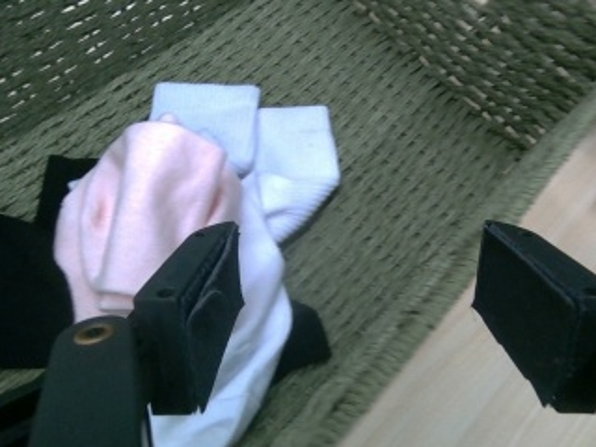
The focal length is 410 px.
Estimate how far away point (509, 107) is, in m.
0.29
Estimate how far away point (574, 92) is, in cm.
24.6
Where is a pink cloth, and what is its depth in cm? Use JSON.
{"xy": [159, 190], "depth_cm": 17.5}
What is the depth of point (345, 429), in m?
0.12
